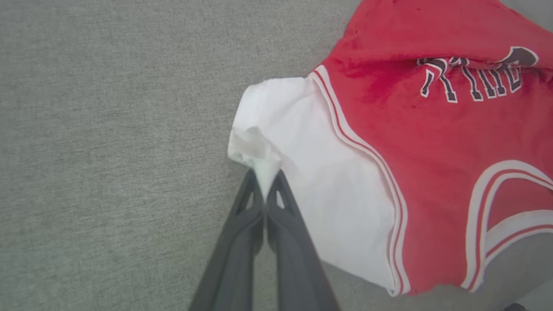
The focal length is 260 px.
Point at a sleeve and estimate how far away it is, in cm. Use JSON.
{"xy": [308, 143], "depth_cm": 18.3}
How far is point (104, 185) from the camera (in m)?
0.154
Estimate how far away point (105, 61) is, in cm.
18.2
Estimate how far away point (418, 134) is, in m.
0.211
